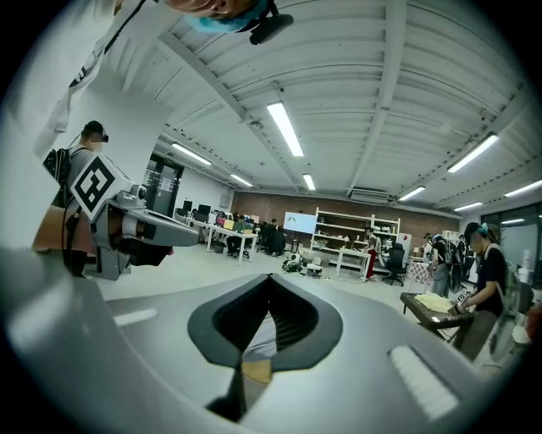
**Question:** For this image, determine the depth of pixel (215, 279). No need to be exact. Tell me briefly.
**Answer:** 2.1 m or so.

**Question:** what is distance of pixel (300, 236) to the camera
No need to be exact. Answer in a sentence.
**Answer:** The depth is 5.1 m.

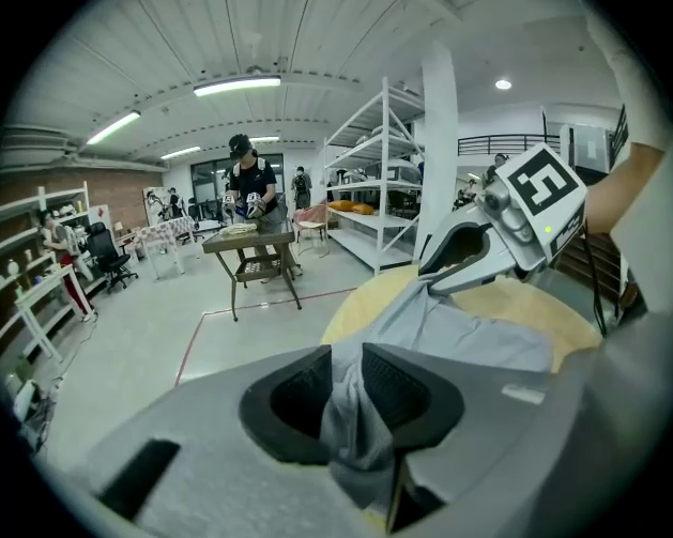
**Question:** For this image, determine the depth of pixel (257, 205). No need to be exact. Tell me briefly.
**Answer:** 1.1 m or so.

**Question:** what is distance of pixel (324, 235) to the camera
No need to be exact. Answer in a sentence.
**Answer:** The depth is 3.5 m.

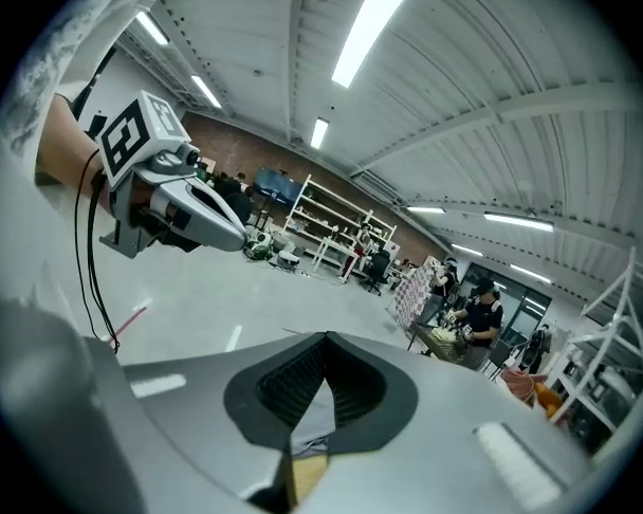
**Question:** For this image, determine the depth of pixel (408, 195). No need to be exact. Tell me briefly.
**Answer:** 4.0 m or so.

**Question:** what is distance of pixel (186, 300) to the camera
No need to be exact. Answer in a sentence.
**Answer:** The depth is 1.2 m.

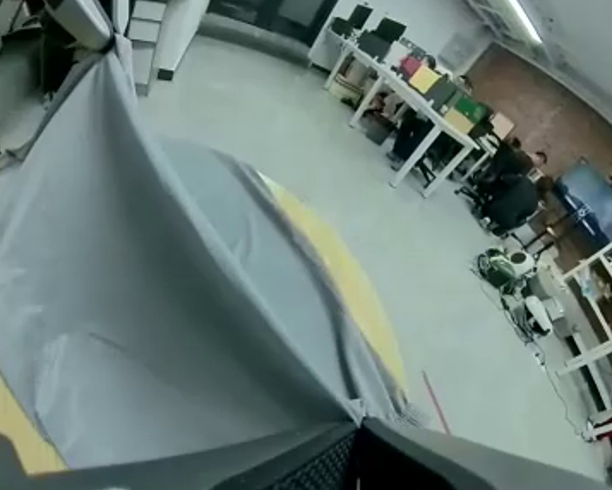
**Question:** For this image, determine the depth of pixel (460, 432). No need to be exact. Tell me briefly.
**Answer:** 0.9 m or so.

**Question:** what is distance of pixel (420, 218) to the camera
No need to be exact. Answer in a sentence.
**Answer:** The depth is 2.3 m.

